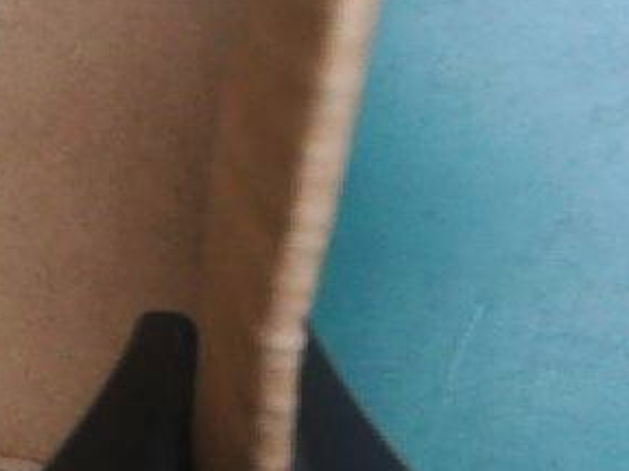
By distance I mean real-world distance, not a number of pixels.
<question>How far from the point at (153, 336) is the point at (437, 236)? Roughly is fine.</question>
<answer>Approx. 8 centimeters.</answer>
<question>Please tell me the depth of the point at (422, 304) as seen from the camera. Roughly is fine.</question>
<answer>Approx. 18 centimeters.</answer>
<question>What's the camera's distance to the point at (352, 203)? Roughly is fine.</question>
<answer>Approx. 18 centimeters.</answer>
<question>So how much further back is the point at (564, 402) than the point at (153, 336), then? Roughly is fine.</question>
<answer>Approx. 8 centimeters.</answer>
<question>From this vantage point, how far off is the point at (437, 236)? Roughly is fine.</question>
<answer>Approx. 18 centimeters.</answer>
